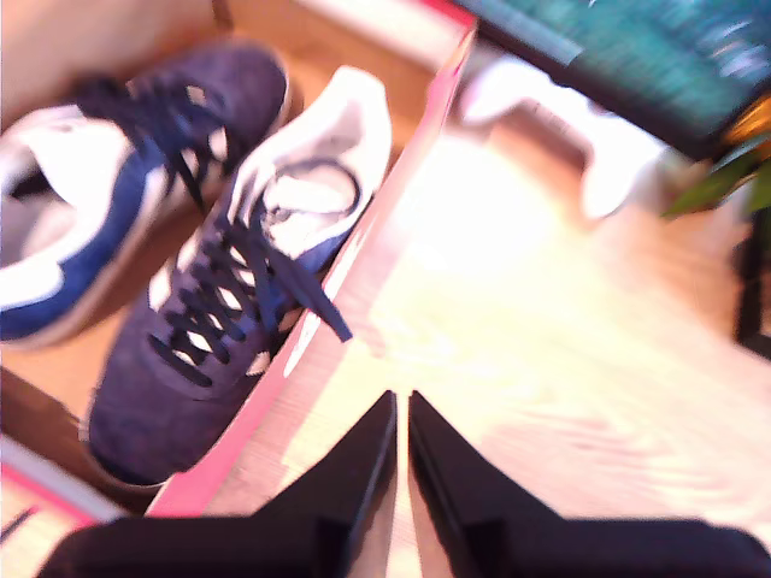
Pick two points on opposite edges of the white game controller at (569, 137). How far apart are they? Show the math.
Actual size ≈ 15.2 cm
Edge pixels: (482, 71), (632, 185)
Apparent size = √((632 - 482)² + (185 - 71)²) = 188 px
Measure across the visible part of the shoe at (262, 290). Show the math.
Actual size ≈ 25.3 cm
Edge pixels: (118, 479), (390, 126)
Apparent size = √((390 - 118)² + (479 - 126)²) = 446 px
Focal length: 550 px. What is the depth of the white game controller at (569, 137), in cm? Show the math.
Depth = focal length · actual size / apparent size = 550 · 15.2 / 188 = 44.5 cm
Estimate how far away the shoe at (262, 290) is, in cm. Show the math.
Depth = focal length · actual size / apparent size = 550 · 25.3 / 446 = 31.2 cm
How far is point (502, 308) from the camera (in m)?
0.411
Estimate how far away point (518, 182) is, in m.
0.460
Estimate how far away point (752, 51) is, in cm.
28.5
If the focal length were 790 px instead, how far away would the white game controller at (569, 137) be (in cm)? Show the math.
Depth = focal length · actual size / apparent size = 790 · 15.2 / 188 = 63.9 cm
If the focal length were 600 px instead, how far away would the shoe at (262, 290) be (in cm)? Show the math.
Depth = focal length · actual size / apparent size = 600 · 25.3 / 446 = 34.0 cm
